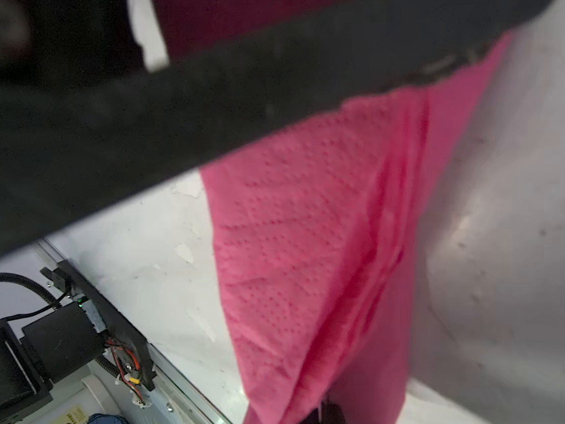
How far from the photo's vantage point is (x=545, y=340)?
0.065 meters

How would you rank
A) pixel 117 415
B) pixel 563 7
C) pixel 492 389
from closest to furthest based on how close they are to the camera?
pixel 563 7
pixel 492 389
pixel 117 415

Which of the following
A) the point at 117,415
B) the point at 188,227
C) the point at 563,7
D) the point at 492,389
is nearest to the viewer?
the point at 563,7

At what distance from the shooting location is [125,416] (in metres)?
0.598

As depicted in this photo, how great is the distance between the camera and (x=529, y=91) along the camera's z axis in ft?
0.176

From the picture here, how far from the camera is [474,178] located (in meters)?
0.065

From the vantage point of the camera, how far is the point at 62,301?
462 millimetres

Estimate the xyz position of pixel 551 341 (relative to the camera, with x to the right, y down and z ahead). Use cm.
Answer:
(5.7, 2.6, 6.4)

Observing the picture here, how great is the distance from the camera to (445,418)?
0.092m

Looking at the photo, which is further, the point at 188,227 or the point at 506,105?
the point at 188,227

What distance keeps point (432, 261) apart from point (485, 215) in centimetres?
1.7

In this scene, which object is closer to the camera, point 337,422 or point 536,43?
point 536,43

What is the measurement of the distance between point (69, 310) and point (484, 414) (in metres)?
0.385

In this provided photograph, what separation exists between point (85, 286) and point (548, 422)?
1.375ft

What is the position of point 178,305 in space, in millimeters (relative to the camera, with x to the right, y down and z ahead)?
(-63, 55, 213)

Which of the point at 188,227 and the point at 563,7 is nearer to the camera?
the point at 563,7

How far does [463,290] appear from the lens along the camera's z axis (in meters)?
0.075

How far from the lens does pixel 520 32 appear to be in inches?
2.06

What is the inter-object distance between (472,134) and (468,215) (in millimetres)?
16

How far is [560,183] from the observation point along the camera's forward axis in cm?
5.4

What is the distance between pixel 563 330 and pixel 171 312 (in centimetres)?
21.4

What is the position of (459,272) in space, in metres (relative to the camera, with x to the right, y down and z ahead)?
(0.042, 0.013, 0.074)

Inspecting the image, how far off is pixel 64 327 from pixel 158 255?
8.42 inches
